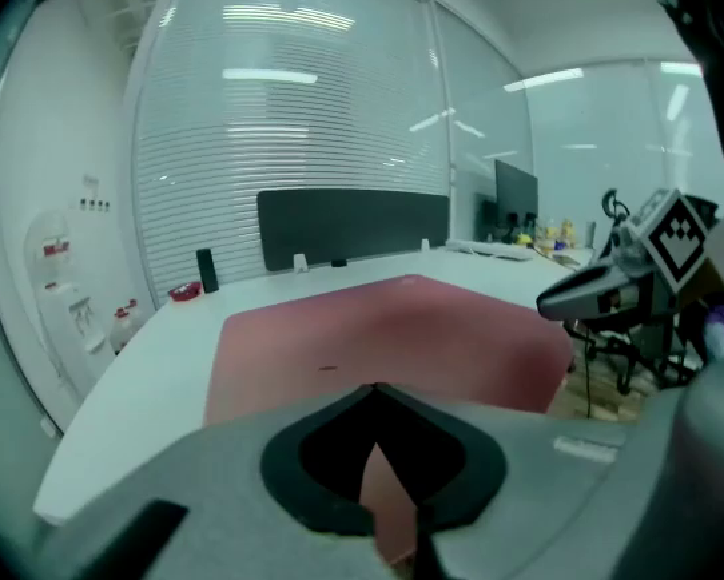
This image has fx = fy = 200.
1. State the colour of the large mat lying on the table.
Pinkish red
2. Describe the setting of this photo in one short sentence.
It is an office-like room with glass walls, blinds and a large desk.
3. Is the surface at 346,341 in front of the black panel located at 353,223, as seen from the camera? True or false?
True
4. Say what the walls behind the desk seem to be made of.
Glass
